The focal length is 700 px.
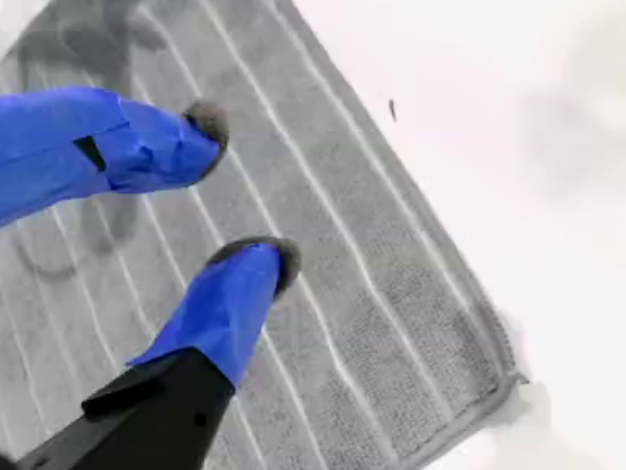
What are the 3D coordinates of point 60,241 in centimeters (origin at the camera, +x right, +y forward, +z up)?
(-12.2, 34.5, -0.3)

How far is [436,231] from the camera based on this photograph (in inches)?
9.31

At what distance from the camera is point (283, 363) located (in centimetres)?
26.5

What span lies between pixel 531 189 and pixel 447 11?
2.69 inches

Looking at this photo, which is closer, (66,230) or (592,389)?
(592,389)

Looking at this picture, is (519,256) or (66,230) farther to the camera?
(66,230)

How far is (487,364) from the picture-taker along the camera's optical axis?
22.4 centimetres

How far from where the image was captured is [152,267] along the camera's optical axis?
0.31 meters

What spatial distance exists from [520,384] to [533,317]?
0.069 feet

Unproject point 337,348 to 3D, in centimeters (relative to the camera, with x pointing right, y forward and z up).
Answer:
(0.9, 25.3, -4.0)

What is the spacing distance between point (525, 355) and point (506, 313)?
1.4 centimetres

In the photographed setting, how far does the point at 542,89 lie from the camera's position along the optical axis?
0.22 m

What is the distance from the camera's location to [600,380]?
20.7 centimetres

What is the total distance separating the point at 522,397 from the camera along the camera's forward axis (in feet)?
0.72

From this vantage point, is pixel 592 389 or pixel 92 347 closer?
pixel 592 389

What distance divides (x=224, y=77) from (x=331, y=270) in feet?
0.32

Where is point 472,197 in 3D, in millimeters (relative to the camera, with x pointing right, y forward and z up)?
(52, 228, 12)

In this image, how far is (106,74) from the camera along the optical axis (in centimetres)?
33.4

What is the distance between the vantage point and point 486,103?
0.744 feet

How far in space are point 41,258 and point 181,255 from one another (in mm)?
92

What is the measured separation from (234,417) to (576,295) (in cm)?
13.5
